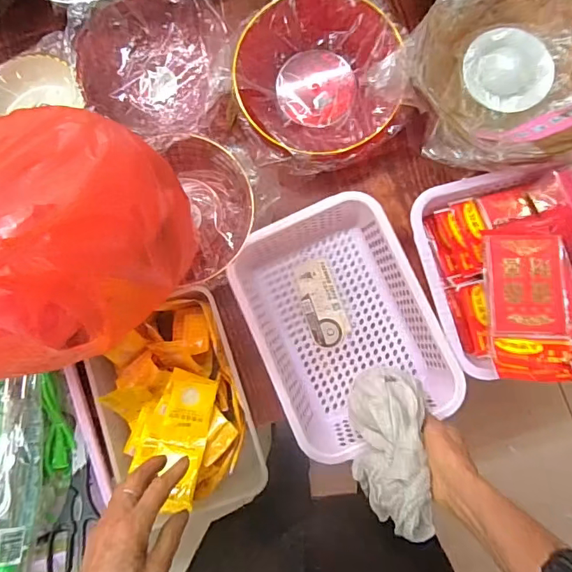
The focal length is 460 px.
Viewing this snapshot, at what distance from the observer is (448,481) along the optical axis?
519 mm

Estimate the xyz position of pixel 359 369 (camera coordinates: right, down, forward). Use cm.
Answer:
(10.3, 11.4, 68.8)

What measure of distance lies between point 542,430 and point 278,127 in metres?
1.070

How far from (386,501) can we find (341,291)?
0.271 meters

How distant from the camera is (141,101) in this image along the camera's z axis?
689mm

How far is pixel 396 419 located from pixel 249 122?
0.420 metres

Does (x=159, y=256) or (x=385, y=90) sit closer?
(x=159, y=256)

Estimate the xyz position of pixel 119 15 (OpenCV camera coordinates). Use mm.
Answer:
(-251, -407, 638)

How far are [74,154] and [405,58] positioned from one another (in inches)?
16.91

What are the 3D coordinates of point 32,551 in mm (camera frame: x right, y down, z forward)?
(-316, 324, 603)

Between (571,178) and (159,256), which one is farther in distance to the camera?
(571,178)

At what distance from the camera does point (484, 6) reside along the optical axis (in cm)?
60.7

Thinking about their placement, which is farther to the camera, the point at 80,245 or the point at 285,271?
the point at 285,271

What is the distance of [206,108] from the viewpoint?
61.0 centimetres

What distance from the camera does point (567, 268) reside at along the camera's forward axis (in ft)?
1.912

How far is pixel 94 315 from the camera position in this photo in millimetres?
414

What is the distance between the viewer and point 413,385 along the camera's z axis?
595mm

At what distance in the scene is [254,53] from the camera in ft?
2.096

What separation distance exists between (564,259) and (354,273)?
260 mm

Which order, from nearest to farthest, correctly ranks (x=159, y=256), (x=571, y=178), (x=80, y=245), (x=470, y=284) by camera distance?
(x=80, y=245), (x=159, y=256), (x=571, y=178), (x=470, y=284)

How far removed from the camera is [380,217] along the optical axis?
0.616 m

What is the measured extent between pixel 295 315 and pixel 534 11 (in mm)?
544

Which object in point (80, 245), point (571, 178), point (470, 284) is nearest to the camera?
point (80, 245)
